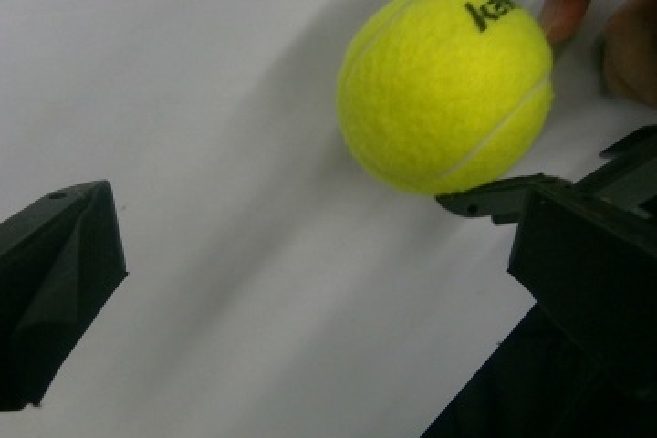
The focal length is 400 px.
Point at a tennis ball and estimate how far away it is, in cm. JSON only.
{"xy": [446, 84], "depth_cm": 10.7}
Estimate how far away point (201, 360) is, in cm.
18.9
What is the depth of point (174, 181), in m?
0.176
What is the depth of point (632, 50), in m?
0.156
